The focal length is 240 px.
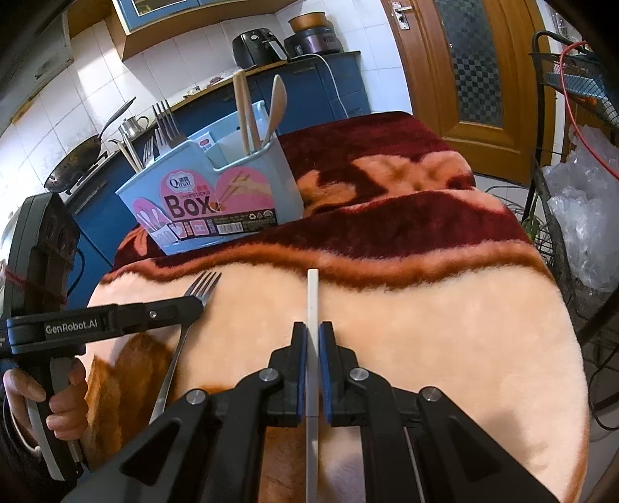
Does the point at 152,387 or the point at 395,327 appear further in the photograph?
the point at 152,387

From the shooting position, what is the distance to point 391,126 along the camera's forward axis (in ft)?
1.00

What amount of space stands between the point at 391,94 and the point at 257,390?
157.6 centimetres

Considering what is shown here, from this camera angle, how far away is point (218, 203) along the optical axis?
19.6 centimetres

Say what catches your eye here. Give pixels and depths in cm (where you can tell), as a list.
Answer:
- black air fryer [257, 48]
- plush blanket [426, 310]: 11.5 cm
- wooden door [476, 70]
- white-tiled wall [97, 77]
- wire rack [558, 243]

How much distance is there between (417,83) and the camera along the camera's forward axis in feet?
2.83

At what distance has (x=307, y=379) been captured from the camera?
111 millimetres

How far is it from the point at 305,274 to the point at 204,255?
0.12 meters

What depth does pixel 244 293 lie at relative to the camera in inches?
6.58

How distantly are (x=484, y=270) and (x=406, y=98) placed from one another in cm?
144.8

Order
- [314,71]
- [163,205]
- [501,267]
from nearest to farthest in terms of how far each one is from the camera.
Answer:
1. [501,267]
2. [163,205]
3. [314,71]

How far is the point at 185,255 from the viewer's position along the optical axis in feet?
0.79

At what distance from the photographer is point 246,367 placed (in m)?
0.13

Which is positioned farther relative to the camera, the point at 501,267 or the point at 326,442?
the point at 501,267

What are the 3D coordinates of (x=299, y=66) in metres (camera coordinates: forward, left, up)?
(0.800, 0.051, 0.934)

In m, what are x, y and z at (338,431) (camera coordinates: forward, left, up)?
(0.089, -0.013, -0.074)

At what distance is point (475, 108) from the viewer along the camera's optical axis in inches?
30.73

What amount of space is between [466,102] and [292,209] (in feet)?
4.18
